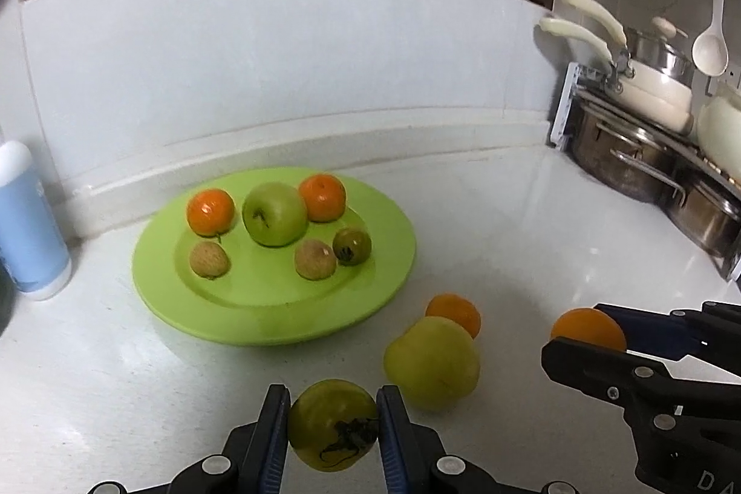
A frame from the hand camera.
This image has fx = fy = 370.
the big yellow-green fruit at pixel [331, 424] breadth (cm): 2.9
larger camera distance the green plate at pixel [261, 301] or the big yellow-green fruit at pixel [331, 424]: green plate
